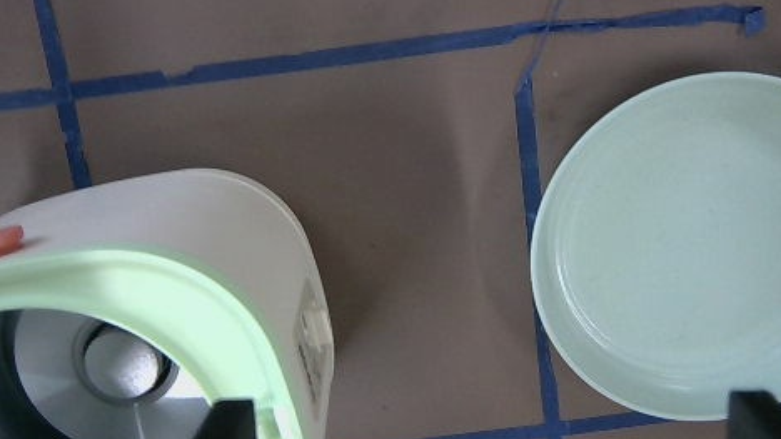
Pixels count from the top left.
**Question:** Looking at the gripper, is the pale green round plate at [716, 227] off to its left or its right?
**Answer:** right

**Question:** Along the gripper's pointing direction, how far is the fingertip plane from the pale green round plate?
**Answer:** 270 millimetres

